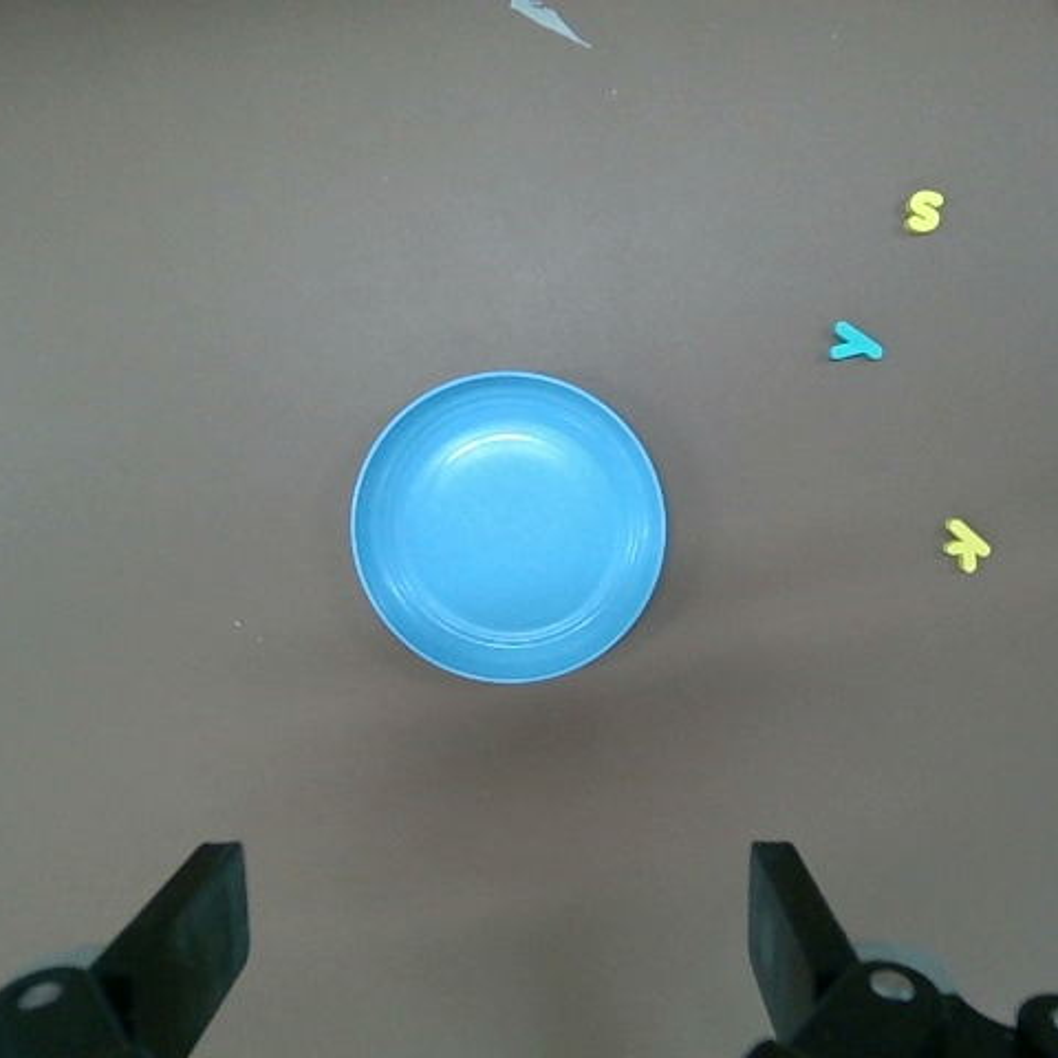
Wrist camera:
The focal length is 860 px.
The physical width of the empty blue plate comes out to 7.8 in.
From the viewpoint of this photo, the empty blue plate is 21.7 in away.
